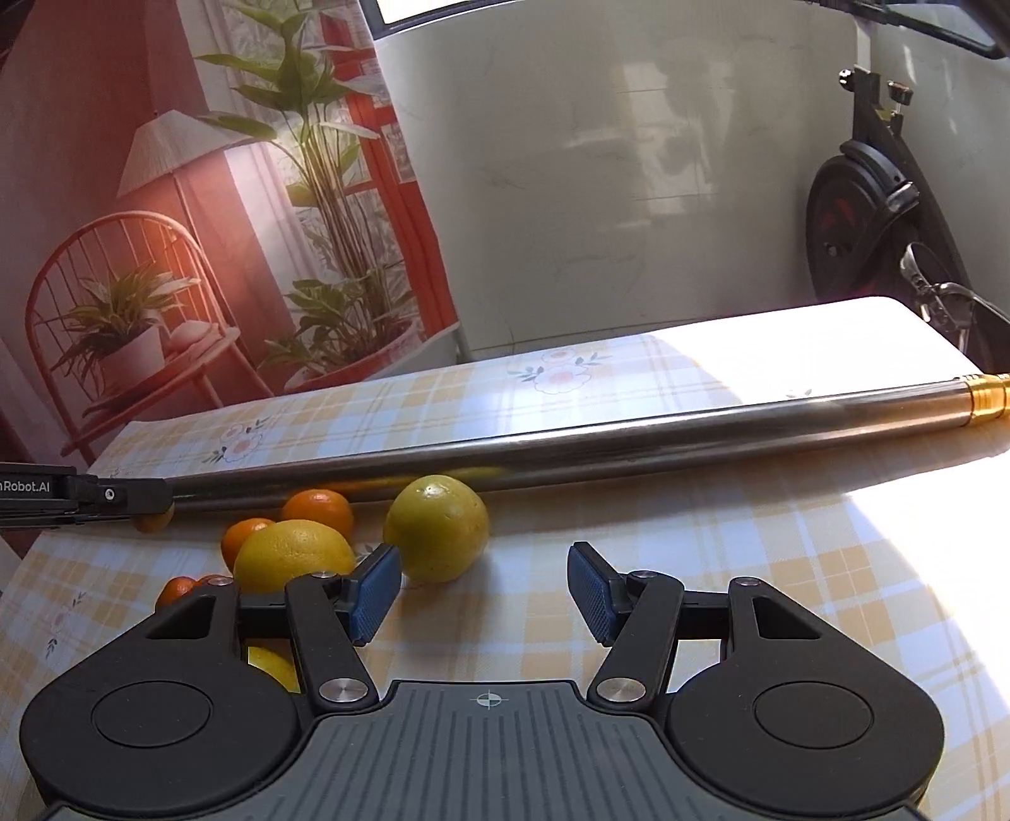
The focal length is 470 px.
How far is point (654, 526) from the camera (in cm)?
20.1
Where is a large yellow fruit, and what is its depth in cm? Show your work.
Position in the image: (436, 520)
Opposite edges: (400, 493), (471, 564)
Apparent span = sqrt((471 - 400)^2 + (564 - 493)^2) = 100 px
Real span ≈ 4.2 cm
Distance = focal length * real span / apparent span = 470 * 4.2 / 100 = 19.7 cm
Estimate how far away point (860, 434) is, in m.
0.184
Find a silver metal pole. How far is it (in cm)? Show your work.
Position in the image: (682, 440)
Opposite edges: (590, 424), (597, 479)
Apparent span = sqrt((597 - 590)^2 + (479 - 424)^2) = 55 px
Real span ≈ 2.6 cm
Distance = focal length * real span / apparent span = 470 * 2.6 / 55 = 22.2 cm
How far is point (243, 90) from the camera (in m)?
0.630
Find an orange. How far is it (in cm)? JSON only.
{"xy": [320, 506], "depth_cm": 22.9}
